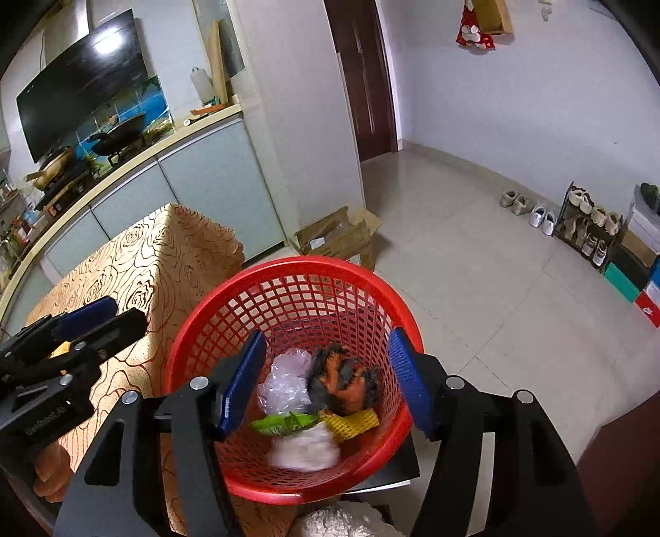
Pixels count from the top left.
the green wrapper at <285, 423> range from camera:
21.3 centimeters
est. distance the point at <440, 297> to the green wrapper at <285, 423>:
89.3 centimeters
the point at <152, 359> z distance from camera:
18.3 centimeters
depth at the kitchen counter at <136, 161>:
70.7 centimeters
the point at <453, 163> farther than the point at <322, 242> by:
64.4 centimeters
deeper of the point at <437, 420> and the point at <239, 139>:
the point at <239, 139>
